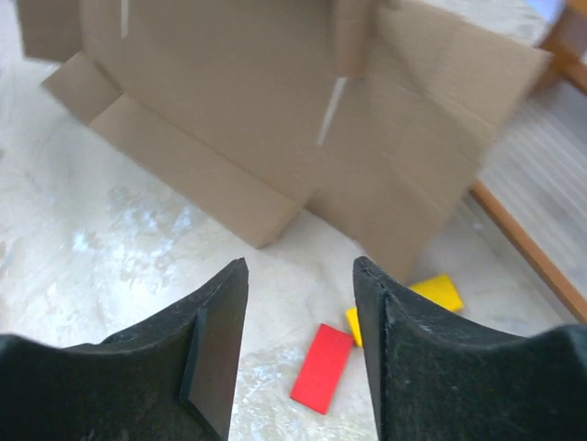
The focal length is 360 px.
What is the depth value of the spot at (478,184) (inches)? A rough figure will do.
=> approximately 12 in
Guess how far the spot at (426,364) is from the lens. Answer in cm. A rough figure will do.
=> approximately 6 cm
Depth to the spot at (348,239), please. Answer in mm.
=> approximately 319 mm
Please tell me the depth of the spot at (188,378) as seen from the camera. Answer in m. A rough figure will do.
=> approximately 0.08 m
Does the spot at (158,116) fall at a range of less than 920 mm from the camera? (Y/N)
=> Y
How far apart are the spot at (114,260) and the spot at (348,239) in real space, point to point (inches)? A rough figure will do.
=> approximately 8 in
